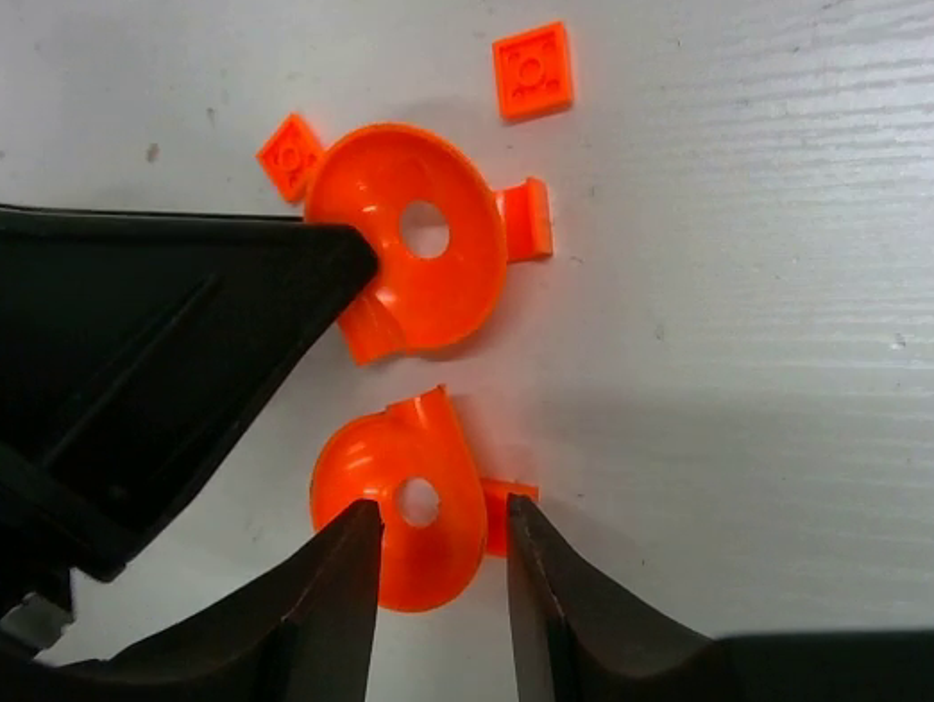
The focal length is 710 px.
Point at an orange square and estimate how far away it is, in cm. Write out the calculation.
Location: (532, 61)
Opposite edges: (528, 31), (539, 116)
Apparent span = √((539 − 528)² + (116 − 31)²) = 86 px
Actual span ≈ 1.8 cm
Distance from the camera = focal length × actual span ÷ apparent span = 710 × 1.8 ÷ 86 = 14.9 cm
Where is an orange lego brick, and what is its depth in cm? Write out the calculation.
Location: (525, 201)
Opposite edges: (522, 184), (532, 259)
Apparent span = √((532 − 522)² + (259 − 184)²) = 76 px
Actual span ≈ 1.6 cm
Distance from the camera = focal length × actual span ÷ apparent span = 710 × 1.6 ÷ 76 = 14.9 cm
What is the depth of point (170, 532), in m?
0.224
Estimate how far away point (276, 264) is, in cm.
14.3
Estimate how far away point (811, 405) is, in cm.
14.0
